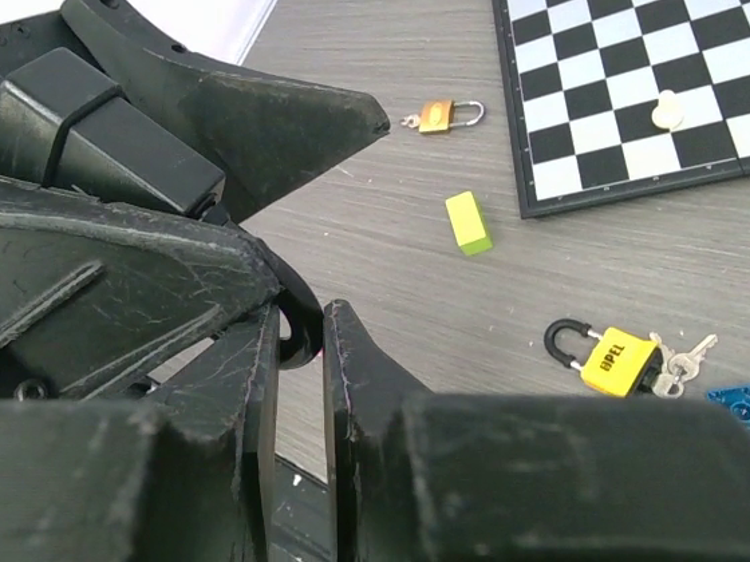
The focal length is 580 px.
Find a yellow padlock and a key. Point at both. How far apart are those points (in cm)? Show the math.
Yellow padlock: at (620, 371), depth ≈ 39.4 cm
Key: at (683, 364), depth ≈ 39.9 cm
Gap in the image plane ≈ 4.7 cm
Depth gap = 39.9 - 39.4 = 0.5 cm
Total distance = √(gap in the image plane² + depth gap²) = √(4.7² + 0.5²) = 4.7 cm
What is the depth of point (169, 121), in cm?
20.5
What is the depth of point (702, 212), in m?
0.438
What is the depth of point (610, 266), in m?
0.455
